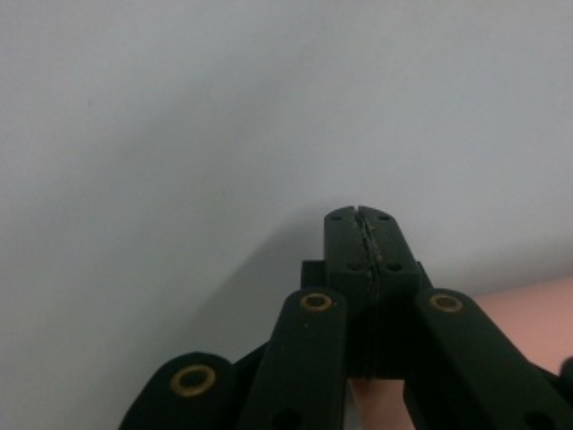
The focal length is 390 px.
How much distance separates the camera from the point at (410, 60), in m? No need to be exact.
0.14 m
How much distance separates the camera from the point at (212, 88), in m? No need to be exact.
0.14 m
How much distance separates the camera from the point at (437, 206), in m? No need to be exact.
0.12 m
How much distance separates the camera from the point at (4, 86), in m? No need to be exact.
0.14 m
